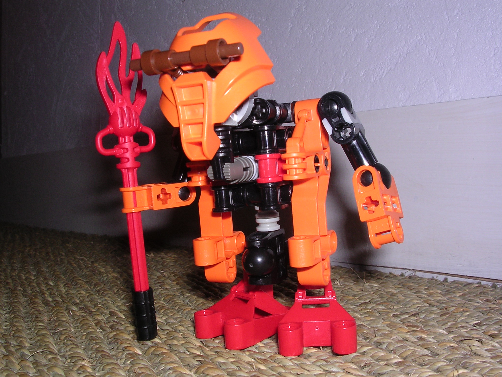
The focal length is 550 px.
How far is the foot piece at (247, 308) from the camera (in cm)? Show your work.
Edges: (198, 338), (272, 285)
Real span: about 3.0 cm
Span in the image = sqrt((272 - 198)^2 + (338 - 285)^2) = 91 px
Distance from the camera = focal length * real span / span in the image = 550 * 3.0 / 91 = 18.1 cm
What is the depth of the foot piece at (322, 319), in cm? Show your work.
Edges: (278, 325), (356, 324)
Real span: about 2.5 cm
Span in the image = sqrt((356 - 278)^2 + (325 - 324)^2) = 78 px
Distance from the camera = focal length * real span / span in the image = 550 * 2.5 / 78 = 17.6 cm
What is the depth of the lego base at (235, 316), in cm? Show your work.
Edges: (202, 338), (271, 284)
Real span: about 2.9 cm
Span in the image = sqrt((271 - 202)^2 + (338 - 284)^2) = 88 px
Distance from the camera = focal length * real span / span in the image = 550 * 2.9 / 88 = 18.1 cm
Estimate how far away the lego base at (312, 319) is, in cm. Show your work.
Edges: (278, 326), (356, 325)
Real span: about 2.5 cm
Span in the image = sqrt((356 - 278)^2 + (326 - 325)^2) = 78 px
Distance from the camera = focal length * real span / span in the image = 550 * 2.5 / 78 = 17.6 cm
